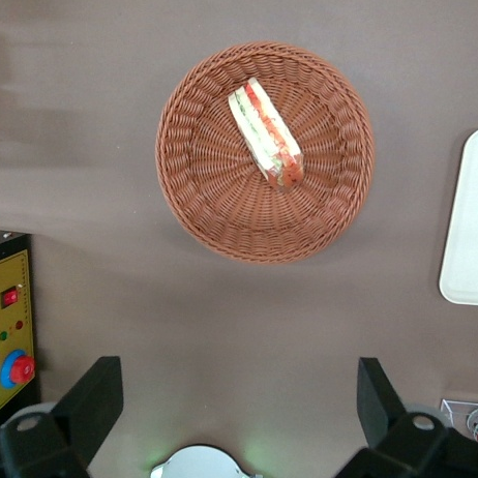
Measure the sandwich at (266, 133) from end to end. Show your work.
Real span ≈ 14.6 cm
Opposite edges: (243, 85), (292, 184)
Apparent span = √((292 − 243)² + (184 − 85)²) = 110 px
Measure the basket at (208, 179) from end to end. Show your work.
Real span ≈ 28.6 cm
Opposite edges: (264, 41), (264, 262)
Apparent span = 262 − 41 = 221 px
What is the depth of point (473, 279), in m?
0.610
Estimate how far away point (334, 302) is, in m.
0.634
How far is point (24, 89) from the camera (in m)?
0.582
